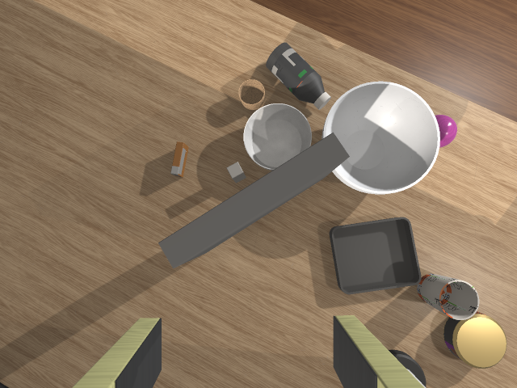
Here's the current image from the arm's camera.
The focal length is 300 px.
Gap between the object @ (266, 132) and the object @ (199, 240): 0.7cm
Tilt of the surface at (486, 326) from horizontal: 0 deg
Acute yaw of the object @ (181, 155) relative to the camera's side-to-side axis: 81 deg
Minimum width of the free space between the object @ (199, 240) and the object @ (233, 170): 4.2cm
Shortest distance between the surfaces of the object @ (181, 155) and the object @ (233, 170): 8.7cm
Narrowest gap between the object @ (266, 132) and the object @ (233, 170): 2.2cm
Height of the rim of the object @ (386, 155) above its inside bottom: 8.4cm
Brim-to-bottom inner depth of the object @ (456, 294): 7.4cm
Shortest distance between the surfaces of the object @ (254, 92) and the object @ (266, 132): 1.5cm
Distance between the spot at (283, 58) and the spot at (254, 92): 8.3cm
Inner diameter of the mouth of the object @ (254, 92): 4.5cm
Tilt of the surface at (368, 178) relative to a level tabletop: 41 deg
